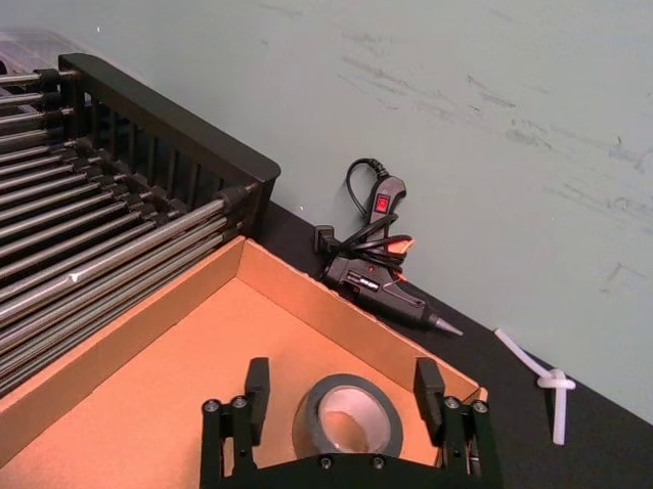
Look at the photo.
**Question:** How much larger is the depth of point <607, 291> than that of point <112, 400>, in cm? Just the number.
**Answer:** 8.7

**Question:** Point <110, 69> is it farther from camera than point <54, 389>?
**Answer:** Yes.

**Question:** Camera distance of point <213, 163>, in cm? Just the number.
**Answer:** 29.2

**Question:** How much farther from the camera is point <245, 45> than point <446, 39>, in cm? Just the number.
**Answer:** 8.0

